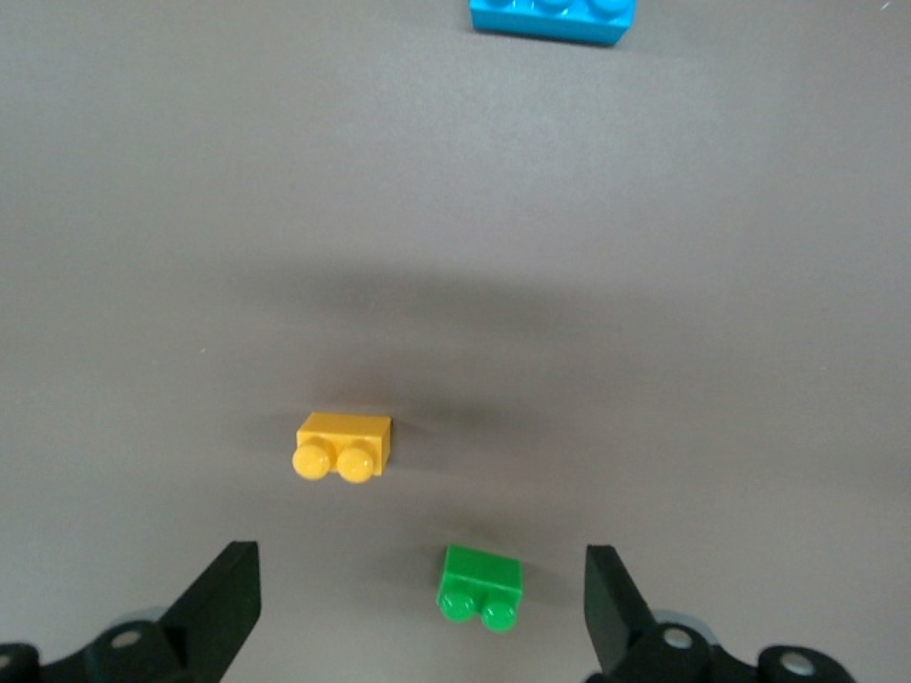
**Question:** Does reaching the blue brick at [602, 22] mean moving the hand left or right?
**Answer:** right

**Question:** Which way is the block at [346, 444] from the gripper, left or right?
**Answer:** left

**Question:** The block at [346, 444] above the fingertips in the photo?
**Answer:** yes

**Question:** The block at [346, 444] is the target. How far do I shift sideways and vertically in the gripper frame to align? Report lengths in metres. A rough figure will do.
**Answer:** left: 0.07 m, down: 0.03 m

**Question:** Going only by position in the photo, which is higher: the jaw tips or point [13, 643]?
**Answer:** the jaw tips

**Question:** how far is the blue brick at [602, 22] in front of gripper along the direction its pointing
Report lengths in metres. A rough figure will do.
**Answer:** 0.17 m

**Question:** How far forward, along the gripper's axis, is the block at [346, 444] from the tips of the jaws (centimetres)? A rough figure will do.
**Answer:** 23 cm

